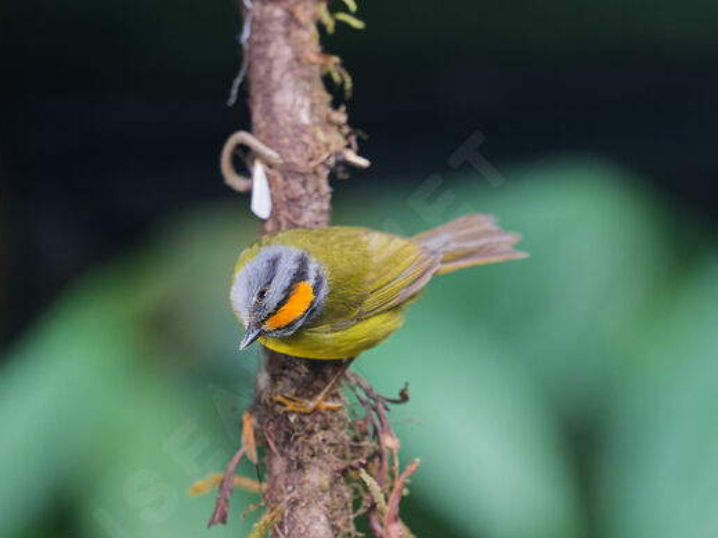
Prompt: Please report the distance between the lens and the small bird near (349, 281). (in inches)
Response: 16.7 inches, roughly.

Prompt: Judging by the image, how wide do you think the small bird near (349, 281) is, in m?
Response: Somewhere near 0.046 metres.

